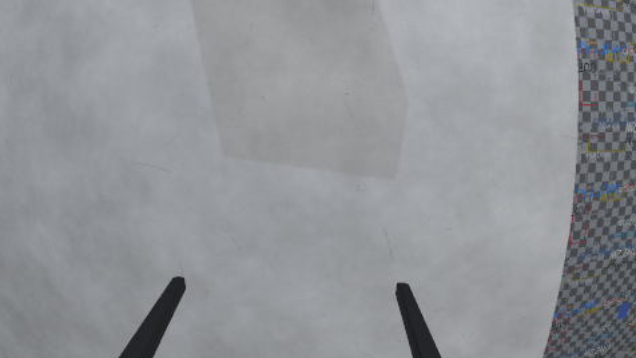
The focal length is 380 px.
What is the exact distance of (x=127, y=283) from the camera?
0.929 feet

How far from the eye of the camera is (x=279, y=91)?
234 millimetres

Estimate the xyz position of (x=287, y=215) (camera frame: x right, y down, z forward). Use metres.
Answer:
(-0.020, 0.025, 0.254)

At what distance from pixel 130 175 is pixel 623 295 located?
1.324 meters

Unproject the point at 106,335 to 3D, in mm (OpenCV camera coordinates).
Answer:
(-203, 150, 303)

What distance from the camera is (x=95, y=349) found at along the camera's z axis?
0.311m

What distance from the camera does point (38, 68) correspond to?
9.56 inches

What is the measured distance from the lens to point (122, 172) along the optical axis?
10.14 inches

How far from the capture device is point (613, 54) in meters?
0.725

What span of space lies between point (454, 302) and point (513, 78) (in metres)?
0.166

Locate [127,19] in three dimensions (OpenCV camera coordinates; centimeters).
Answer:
(-13.5, -11.2, 22.8)

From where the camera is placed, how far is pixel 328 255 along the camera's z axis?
0.850 ft

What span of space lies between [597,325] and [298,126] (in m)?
1.240

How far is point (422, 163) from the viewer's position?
0.778ft

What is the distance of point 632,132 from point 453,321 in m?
0.925

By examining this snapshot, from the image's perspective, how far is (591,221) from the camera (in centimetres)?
84.0
